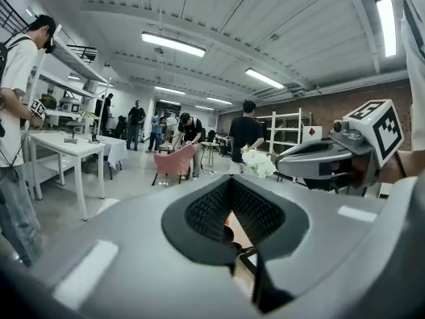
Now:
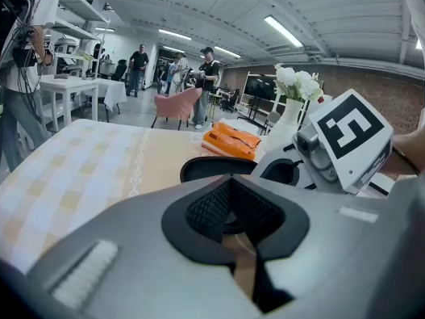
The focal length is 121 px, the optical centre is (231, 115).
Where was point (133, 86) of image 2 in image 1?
[132, 139]
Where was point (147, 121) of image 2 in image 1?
[148, 177]
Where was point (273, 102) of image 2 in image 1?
[269, 142]
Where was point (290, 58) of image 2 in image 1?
[276, 98]
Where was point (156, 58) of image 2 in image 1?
[153, 111]
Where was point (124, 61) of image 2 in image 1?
[124, 118]
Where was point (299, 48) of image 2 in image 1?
[282, 89]
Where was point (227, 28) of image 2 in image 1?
[215, 81]
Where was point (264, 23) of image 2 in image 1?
[246, 75]
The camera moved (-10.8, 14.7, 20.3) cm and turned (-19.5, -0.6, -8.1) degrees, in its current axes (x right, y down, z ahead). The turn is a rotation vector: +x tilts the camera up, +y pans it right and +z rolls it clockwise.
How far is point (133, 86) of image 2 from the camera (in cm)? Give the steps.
Match in image 1: (132, 139)
Lens distortion: too large to triangulate
Depth by eye ≈ 378.1 cm
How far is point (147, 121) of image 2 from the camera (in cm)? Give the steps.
Match in image 1: (148, 177)
Lens distortion: too large to triangulate
Depth by eye ≈ 224.5 cm
